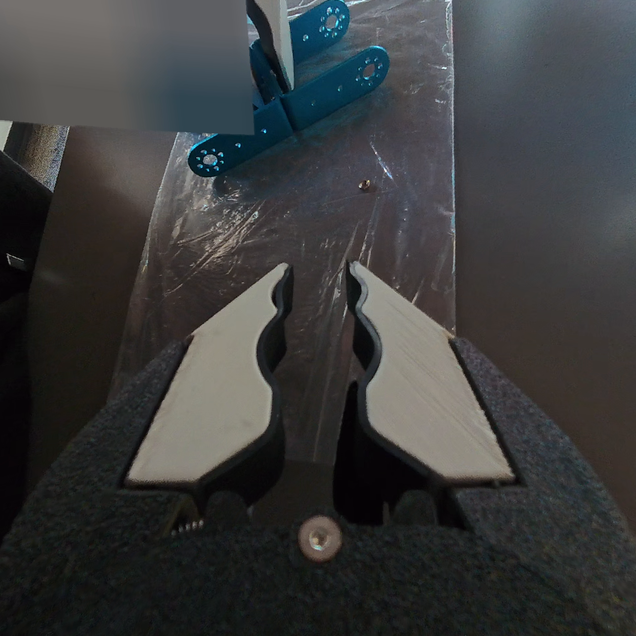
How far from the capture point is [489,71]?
197 millimetres

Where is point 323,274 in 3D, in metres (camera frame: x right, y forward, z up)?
(0.003, 0.186, 0.023)

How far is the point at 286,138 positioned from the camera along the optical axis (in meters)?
0.219

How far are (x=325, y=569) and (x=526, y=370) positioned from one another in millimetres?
130

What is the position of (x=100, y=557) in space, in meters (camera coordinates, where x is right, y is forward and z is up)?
(-0.031, 0.055, -0.034)

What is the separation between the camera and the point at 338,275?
0.184 meters

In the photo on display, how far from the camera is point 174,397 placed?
0.262 ft

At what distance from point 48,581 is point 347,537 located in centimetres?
4.2

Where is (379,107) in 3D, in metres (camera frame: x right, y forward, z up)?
(0.036, 0.209, 0.124)

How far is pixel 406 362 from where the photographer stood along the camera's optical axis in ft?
0.287

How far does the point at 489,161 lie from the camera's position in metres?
0.181

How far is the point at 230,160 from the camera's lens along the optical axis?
216 millimetres

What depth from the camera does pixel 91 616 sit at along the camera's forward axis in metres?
0.046

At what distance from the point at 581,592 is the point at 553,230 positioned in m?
0.153

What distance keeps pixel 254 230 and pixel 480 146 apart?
5.03 inches

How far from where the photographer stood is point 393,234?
183 mm

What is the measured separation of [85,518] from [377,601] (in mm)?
46
